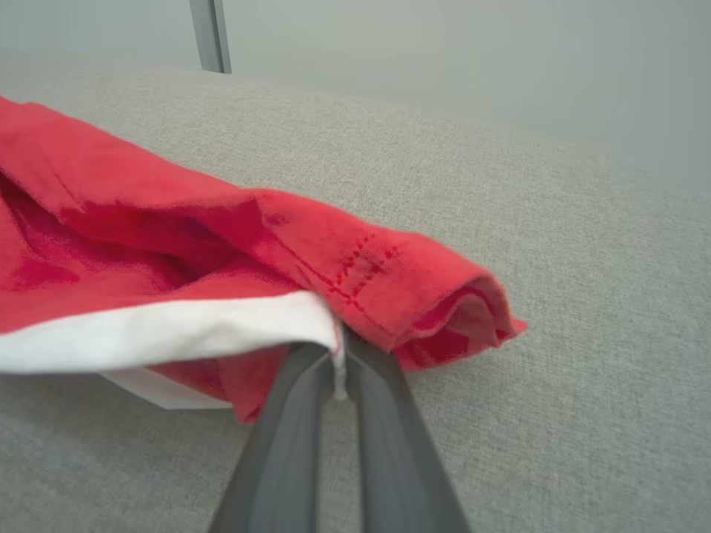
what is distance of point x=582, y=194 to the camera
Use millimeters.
262
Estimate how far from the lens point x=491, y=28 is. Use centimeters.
52.9
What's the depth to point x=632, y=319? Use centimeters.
18.6
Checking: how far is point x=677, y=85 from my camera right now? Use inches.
20.1
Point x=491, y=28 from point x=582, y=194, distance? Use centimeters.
39.6
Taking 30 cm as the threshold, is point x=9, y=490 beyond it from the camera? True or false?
False
